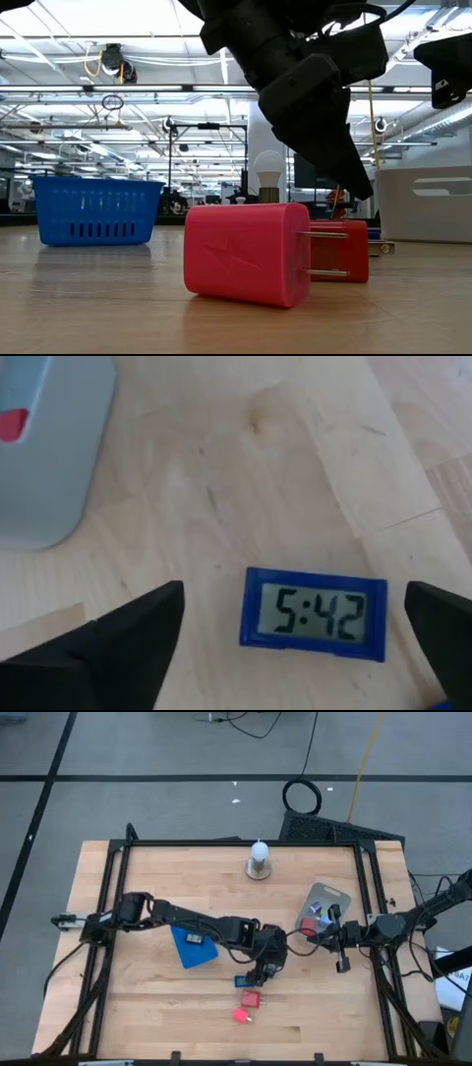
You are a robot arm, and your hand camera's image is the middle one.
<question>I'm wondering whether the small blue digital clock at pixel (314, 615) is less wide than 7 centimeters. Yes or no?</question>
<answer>Yes.</answer>
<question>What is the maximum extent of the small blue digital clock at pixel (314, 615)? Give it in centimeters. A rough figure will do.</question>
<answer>6</answer>
